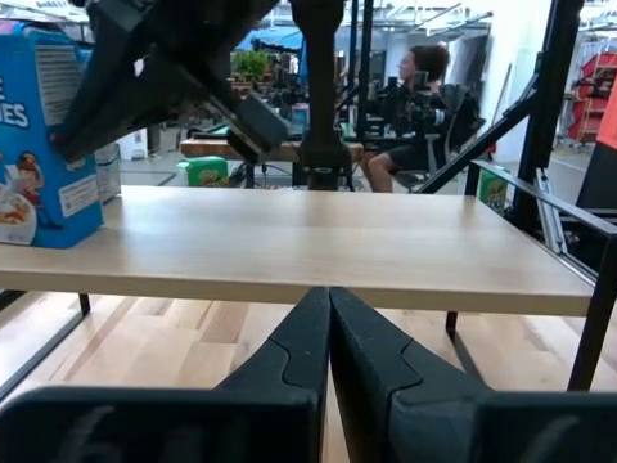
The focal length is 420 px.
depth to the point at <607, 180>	297.3 cm
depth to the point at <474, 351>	41.6 cm
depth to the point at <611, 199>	290.7 cm
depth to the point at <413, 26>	346.0 cm
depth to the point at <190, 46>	24.1 cm
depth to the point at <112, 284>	22.5 cm
